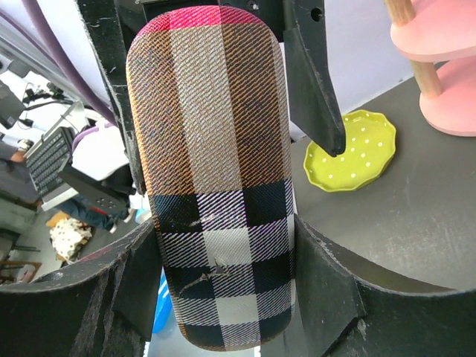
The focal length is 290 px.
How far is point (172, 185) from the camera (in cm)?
11.1
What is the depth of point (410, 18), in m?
0.41
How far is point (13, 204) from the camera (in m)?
4.43
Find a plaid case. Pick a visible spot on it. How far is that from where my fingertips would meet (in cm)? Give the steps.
Where the fingertips would meet: at (230, 220), depth ≈ 14.9 cm
Plaid case: at (205, 72), depth ≈ 10.1 cm
Ahead = object depth − fingertip depth = 10.1 − 14.9 = -4.8 cm
Right of the fingertips ≈ -0.8 cm
Down from the fingertips ≈ -5.8 cm
Total distance = √(ahead² + right² + down²) = √((-4.8)² + (-0.8)² + (-5.8)²) = 7.6 cm
